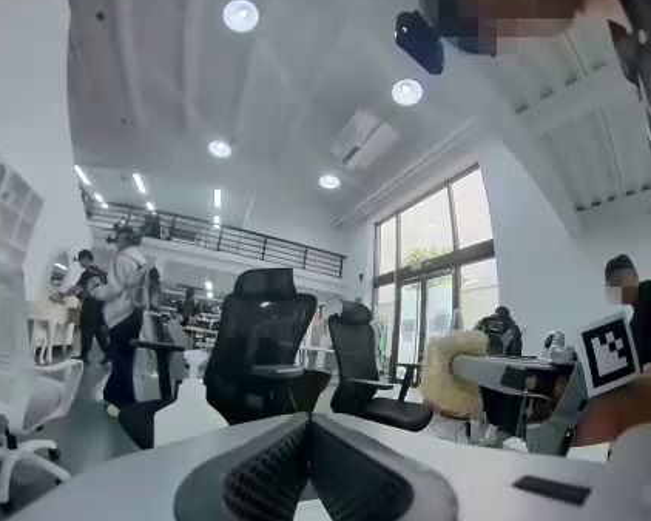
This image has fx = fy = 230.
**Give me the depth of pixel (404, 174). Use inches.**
approximately 199.6 inches

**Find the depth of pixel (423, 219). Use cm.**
approximately 536.7 centimetres

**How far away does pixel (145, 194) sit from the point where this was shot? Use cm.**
approximately 522.0 centimetres

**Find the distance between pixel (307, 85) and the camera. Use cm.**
approximately 422.0 centimetres

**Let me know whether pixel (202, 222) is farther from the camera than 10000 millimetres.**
no

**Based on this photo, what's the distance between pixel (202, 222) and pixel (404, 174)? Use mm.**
approximately 5059 millimetres

